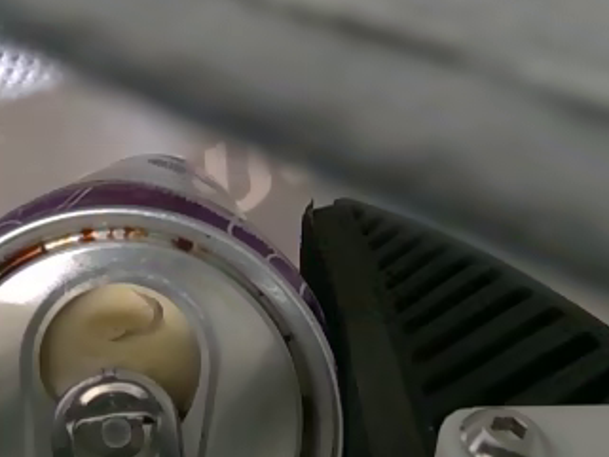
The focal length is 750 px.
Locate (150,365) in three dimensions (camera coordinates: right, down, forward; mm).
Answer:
(-19, 17, 90)

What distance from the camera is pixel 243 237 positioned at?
0.297 feet

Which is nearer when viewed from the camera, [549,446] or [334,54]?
[549,446]

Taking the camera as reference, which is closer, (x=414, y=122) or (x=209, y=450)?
(x=209, y=450)

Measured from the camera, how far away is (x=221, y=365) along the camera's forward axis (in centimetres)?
9.1

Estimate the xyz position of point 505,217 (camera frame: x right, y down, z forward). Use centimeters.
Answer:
(6.8, -0.4, 27.0)

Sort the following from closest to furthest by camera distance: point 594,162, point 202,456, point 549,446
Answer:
point 549,446 < point 202,456 < point 594,162

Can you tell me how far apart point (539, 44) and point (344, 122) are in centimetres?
7.5

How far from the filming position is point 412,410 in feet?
0.257

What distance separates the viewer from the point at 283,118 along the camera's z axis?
271mm

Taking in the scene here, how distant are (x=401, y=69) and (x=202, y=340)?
20.8 centimetres

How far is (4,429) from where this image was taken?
86 mm

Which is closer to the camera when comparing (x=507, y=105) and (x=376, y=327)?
(x=376, y=327)

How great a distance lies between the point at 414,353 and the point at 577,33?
0.227 meters

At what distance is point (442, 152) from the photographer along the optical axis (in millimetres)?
277

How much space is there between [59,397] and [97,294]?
1.3 cm

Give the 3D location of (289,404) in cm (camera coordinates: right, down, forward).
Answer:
(-0.2, 2.1, 9.2)

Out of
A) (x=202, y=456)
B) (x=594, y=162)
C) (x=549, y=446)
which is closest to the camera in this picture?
(x=549, y=446)

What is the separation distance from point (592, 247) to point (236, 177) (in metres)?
0.120

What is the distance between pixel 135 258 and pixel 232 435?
0.024m

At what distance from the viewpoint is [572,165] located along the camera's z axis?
0.269 meters

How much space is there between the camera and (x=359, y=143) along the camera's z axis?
0.276m

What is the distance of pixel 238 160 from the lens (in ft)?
0.876
